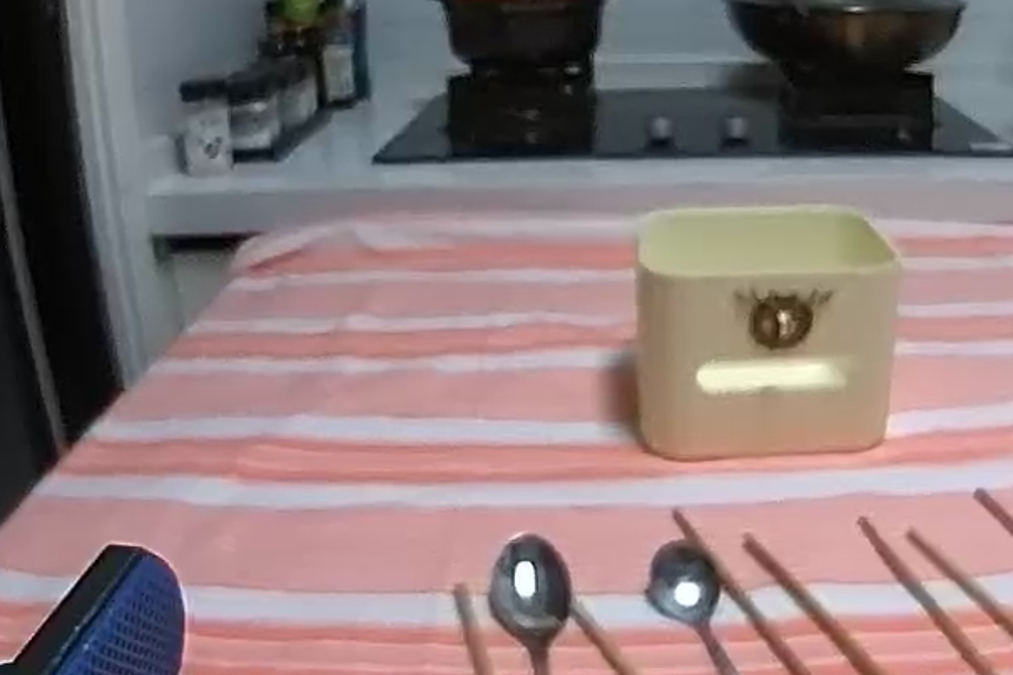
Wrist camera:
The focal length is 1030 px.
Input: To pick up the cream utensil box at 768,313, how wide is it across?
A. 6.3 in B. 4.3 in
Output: A
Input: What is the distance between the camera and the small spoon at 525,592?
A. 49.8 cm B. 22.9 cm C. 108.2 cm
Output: A
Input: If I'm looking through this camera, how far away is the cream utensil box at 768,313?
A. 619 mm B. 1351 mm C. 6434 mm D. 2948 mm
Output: A
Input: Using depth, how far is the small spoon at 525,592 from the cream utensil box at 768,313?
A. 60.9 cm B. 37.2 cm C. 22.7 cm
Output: C
